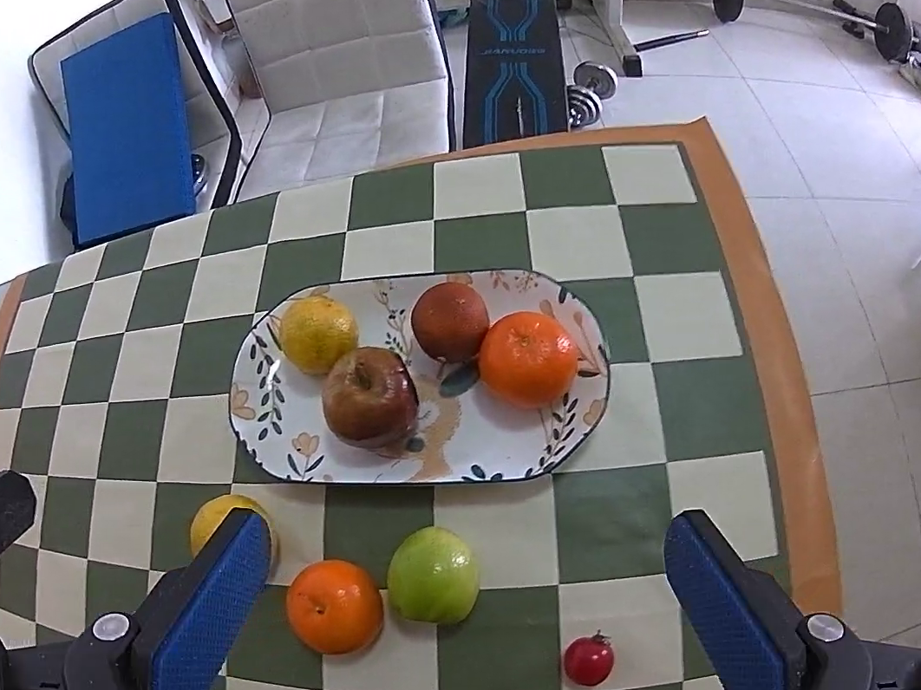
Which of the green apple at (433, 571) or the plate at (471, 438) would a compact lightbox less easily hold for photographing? The plate
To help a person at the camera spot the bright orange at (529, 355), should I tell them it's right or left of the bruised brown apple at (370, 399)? Right
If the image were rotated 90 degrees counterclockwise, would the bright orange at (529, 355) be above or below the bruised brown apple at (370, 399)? Above
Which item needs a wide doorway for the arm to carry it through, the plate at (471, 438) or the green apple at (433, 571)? The plate
